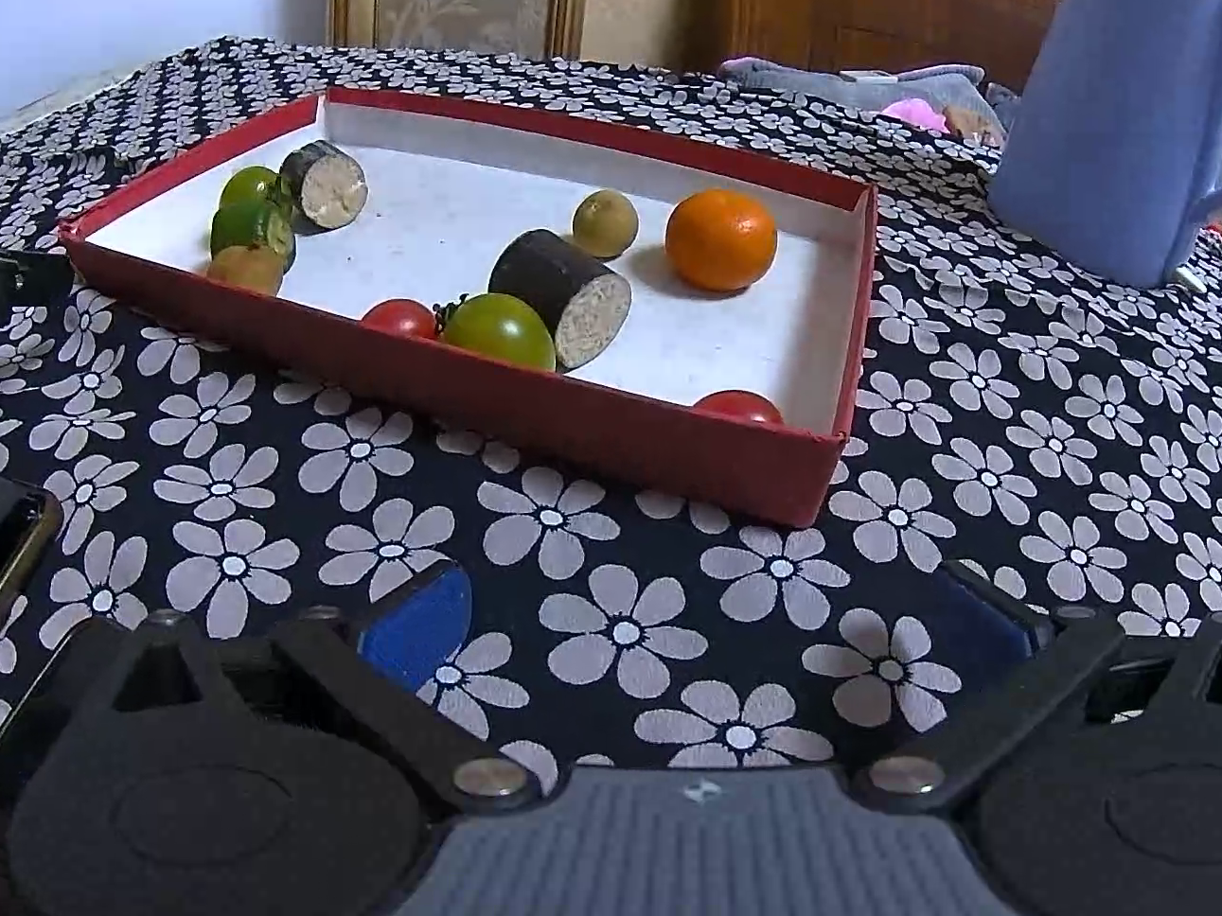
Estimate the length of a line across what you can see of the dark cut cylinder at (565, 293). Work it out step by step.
True span: about 4.5 cm
Endpoints: (516, 239), (610, 342)
Span in the image = sqrt((610 - 516)^2 + (342 - 239)^2) = 139 px
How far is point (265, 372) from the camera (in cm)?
19.8
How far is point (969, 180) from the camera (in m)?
0.476
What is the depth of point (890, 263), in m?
0.310
